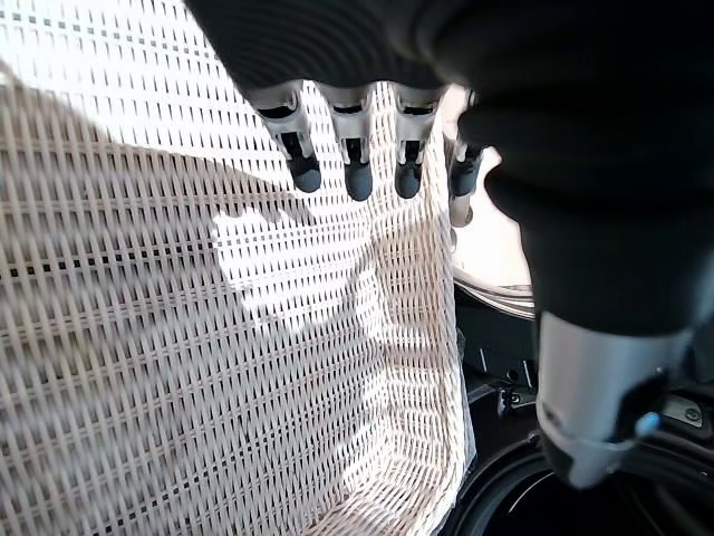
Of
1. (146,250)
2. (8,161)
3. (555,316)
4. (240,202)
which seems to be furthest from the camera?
(240,202)

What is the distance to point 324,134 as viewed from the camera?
0.260 metres

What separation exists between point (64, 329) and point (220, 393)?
3.32 inches

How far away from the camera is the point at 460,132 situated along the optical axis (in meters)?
0.069

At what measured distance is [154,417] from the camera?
0.604ft

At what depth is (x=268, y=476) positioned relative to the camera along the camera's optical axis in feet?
0.767

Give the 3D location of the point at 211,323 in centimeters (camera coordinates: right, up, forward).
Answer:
(-9.1, -2.1, 20.5)

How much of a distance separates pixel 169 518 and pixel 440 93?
0.243m

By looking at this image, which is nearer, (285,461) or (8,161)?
(8,161)

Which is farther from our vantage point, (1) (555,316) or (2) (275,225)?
(2) (275,225)

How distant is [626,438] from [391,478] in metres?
0.271

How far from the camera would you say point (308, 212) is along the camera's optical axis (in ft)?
0.826

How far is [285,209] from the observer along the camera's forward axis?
0.238m

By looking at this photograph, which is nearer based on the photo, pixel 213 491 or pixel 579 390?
pixel 579 390

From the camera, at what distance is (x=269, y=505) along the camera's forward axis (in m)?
0.236

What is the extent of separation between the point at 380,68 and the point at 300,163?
0.080m

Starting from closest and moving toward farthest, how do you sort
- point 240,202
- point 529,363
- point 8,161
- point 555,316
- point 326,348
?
1. point 555,316
2. point 8,161
3. point 240,202
4. point 326,348
5. point 529,363

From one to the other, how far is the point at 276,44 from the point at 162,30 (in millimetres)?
164

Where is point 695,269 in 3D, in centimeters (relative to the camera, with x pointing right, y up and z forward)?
(4.9, 0.3, 5.2)

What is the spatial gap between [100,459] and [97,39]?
0.201m

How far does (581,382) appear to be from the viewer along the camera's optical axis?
0.222 feet

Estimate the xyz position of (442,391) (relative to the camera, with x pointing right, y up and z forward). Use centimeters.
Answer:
(6.5, -8.8, 29.4)

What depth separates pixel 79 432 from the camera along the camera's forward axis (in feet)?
0.529
